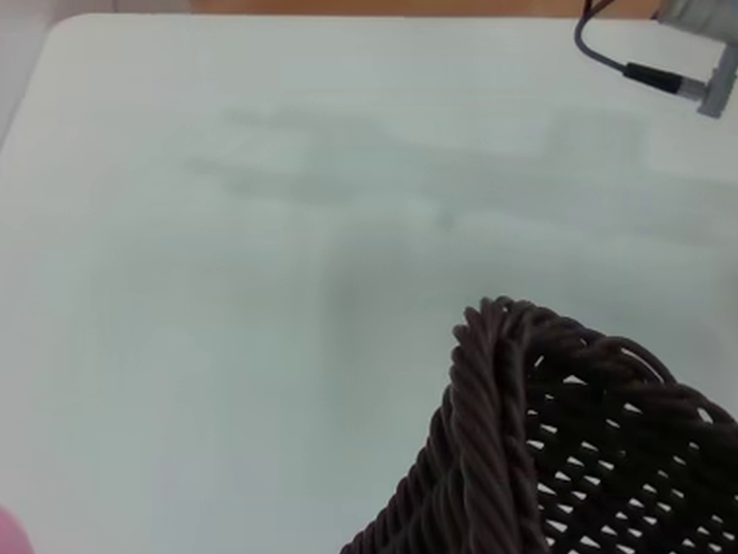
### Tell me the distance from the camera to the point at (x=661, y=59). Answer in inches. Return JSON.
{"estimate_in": 29.6}

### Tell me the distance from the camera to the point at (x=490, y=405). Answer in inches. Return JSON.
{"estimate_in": 11.5}

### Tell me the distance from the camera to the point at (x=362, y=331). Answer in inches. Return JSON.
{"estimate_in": 21.0}

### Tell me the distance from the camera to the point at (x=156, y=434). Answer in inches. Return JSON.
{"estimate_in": 18.7}

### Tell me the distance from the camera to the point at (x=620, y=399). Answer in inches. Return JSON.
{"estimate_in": 13.9}

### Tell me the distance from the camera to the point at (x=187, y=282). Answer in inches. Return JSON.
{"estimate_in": 21.7}

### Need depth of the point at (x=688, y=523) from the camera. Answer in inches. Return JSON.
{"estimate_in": 14.6}

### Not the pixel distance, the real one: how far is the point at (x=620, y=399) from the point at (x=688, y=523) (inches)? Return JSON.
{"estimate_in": 2.0}

